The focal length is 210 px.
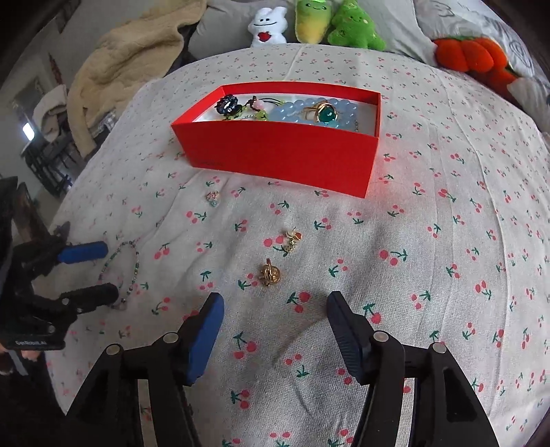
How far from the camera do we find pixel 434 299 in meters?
0.10

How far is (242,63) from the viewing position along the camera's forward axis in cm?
33.6

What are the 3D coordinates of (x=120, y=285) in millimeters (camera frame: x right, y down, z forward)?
(-131, 36, 140)

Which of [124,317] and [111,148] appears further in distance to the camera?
[111,148]

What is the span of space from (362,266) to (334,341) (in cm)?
5.0

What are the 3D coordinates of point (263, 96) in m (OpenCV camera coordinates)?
(-0.013, -0.155, 0.187)

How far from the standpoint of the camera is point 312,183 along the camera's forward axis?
16.2 centimetres

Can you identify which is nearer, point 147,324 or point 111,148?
point 147,324

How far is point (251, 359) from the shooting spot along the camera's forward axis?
0.10m

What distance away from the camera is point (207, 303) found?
4.08 inches

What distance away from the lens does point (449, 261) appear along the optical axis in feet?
0.36

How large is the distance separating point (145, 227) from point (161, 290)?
0.239 ft

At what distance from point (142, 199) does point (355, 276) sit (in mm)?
214

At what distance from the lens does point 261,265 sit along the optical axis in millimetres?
138

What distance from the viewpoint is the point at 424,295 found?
104mm

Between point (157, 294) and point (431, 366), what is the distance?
164 millimetres

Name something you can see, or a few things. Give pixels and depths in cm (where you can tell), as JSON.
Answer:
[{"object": "beaded bracelet", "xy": [128, 268]}, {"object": "small charm", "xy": [212, 197], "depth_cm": 17.4}, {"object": "red box", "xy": [275, 151], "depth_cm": 14.9}, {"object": "beige blanket", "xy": [130, 58]}, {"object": "blue bead bracelet", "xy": [288, 113]}, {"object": "gold earring", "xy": [270, 273], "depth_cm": 13.3}]

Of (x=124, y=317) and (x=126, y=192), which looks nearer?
(x=124, y=317)
